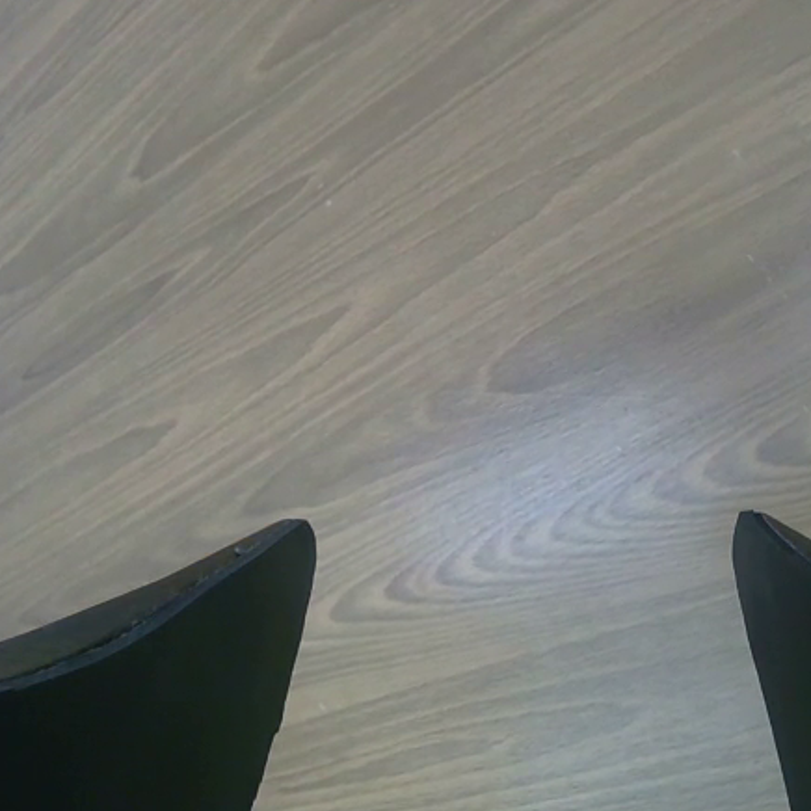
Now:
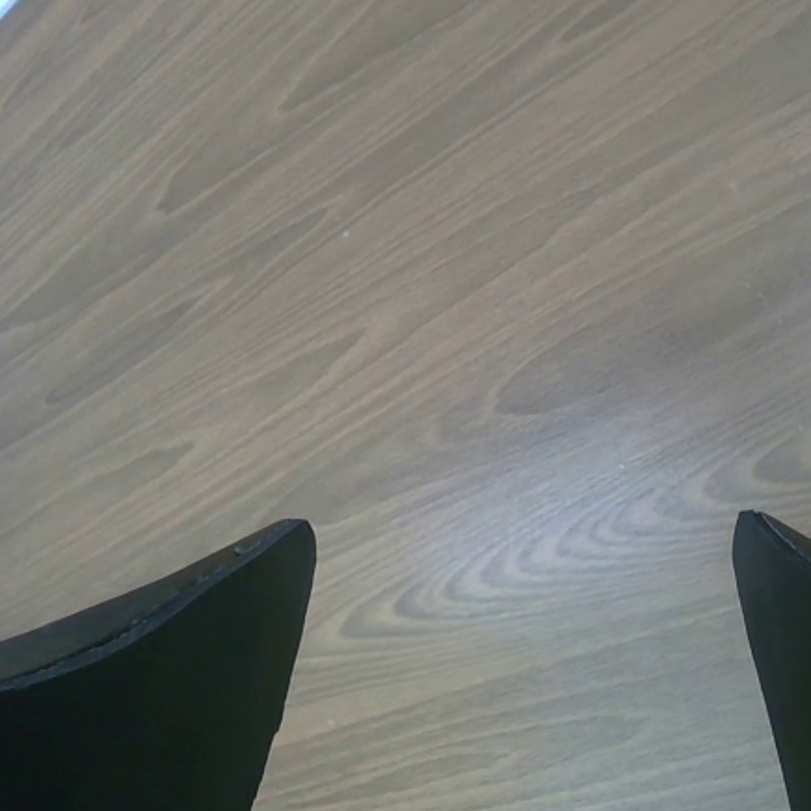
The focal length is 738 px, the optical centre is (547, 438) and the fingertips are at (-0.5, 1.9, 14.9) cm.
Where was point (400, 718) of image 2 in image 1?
[393, 703]
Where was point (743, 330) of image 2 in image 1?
[746, 305]
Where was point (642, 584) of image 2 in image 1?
[640, 570]
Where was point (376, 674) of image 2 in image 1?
[368, 658]
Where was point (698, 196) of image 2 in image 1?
[699, 163]
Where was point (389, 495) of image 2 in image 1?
[378, 477]
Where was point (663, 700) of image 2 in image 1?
[660, 688]
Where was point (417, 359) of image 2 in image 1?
[405, 335]
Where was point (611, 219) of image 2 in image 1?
[607, 187]
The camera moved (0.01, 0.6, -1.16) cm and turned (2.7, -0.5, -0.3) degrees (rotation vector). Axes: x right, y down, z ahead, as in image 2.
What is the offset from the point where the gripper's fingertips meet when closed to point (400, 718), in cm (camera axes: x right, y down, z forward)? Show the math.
Match in image 1: (393, 703)
Lens distortion: small
With the camera's turn undone = (393, 703) rotated by (-2.7, 0.5, 0.3) degrees = (395, 742)
Shift in y = 742 - 718 = 24 px
Pixels from centre = 742 - 438 = 304 px
Depth = (focal length · move down - pixels from centre · move ahead) / shift = (738 · 0.6 - 304 · (-1.16)) / 24 = (442.8 - (-352.64)) / 24 = 795.44 / 24 = 33.1 cm
Right of the camera = (x - centre x) · depth / focal length = (400 - 547) · 33.1 / 738 = -6.6 cm
Down from the camera = (y - centre y) · depth / focal length = (718 - 438) · 33.1 / 738 = 12.6 cm
From the fingertips = (right, down, depth) - fingertips = (-6.6, 12.6, 33.1) - (-0.5, 1.9, 14.9) = (-6.1, 10.7, 18.2) cm
Would closing now pinch that exact spot? no
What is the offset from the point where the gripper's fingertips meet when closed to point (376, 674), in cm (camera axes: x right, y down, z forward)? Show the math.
Match in image 1: (368, 658)
Lens distortion: small
With the camera's turn undone = (368, 658) rotated by (-2.7, 0.5, 0.3) degrees = (371, 695)
Shift in y = 695 - 674 = 21 px
Pixels from centre = 695 - 438 = 257 px
Depth = (focal length · move down - pixels from centre · move ahead) / shift = (738 · 0.6 - 257 · (-1.16)) / 21 = (442.8 - (-298.12)) / 21 = 740.92 / 21 = 35.3 cm
Right of the camera = (x - centre x) · depth / focal length = (376 - 547) · 35.3 / 738 = -8.2 cm
Down from the camera = (y - centre y) · depth / focal length = (674 - 438) · 35.3 / 738 = 11.3 cm
From the fingertips = (right, down, depth) - fingertips = (-8.2, 11.3, 35.3) - (-0.5, 1.9, 14.9) = (-7.7, 9.4, 20.4) cm
Would closing now pinch that exact spot? no
